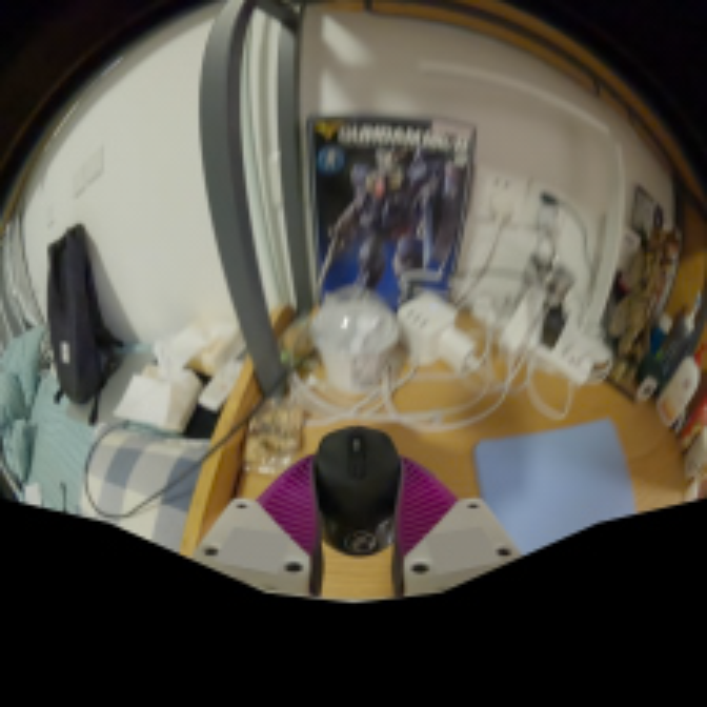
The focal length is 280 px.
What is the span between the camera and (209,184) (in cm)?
15.6

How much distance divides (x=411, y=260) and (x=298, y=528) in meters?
0.334

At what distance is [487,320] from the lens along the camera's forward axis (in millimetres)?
402

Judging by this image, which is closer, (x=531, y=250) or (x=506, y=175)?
(x=506, y=175)

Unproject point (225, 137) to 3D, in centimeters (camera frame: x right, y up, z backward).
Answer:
(-9.0, 15.1, -13.0)

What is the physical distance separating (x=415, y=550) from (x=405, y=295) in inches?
13.60

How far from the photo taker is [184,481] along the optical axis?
26.3cm

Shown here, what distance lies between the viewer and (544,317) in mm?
302

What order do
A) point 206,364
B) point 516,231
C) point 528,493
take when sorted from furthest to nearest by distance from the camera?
point 206,364 > point 516,231 > point 528,493

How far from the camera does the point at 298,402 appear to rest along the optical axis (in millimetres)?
313

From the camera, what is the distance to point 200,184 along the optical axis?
34.9 centimetres

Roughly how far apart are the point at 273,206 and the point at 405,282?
0.752ft

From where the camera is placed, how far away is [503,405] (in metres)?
0.313

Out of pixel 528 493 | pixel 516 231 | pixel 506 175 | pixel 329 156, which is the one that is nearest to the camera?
pixel 528 493

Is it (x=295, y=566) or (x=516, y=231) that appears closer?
(x=295, y=566)

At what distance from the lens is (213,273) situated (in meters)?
0.475

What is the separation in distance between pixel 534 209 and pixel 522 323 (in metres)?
0.203

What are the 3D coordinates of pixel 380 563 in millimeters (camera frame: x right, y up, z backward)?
(24, -190, -193)

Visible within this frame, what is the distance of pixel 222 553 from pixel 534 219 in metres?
0.512

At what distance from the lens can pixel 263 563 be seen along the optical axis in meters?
0.064

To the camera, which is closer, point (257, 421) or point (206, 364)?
point (257, 421)

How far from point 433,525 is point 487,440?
0.231 meters

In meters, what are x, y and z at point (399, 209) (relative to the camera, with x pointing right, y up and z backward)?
(0.054, 0.171, -0.298)
